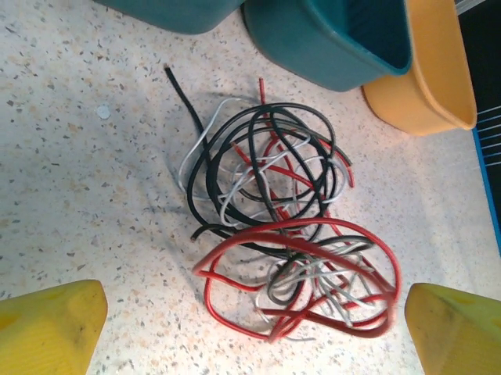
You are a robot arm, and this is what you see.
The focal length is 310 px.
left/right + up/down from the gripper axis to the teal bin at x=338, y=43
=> To center the teal bin at x=338, y=43 on the tool axis, the gripper moves 2.3 in right and 2.6 in up.
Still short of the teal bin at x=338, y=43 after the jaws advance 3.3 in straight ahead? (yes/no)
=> Yes.
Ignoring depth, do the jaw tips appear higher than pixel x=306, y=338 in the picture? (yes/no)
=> Yes.
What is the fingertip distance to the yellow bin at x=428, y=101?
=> The Euclidean distance from the gripper fingertips to the yellow bin at x=428, y=101 is 11.4 in.
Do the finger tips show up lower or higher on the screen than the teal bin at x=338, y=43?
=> In the frame, the finger tips appear lower than the teal bin at x=338, y=43.
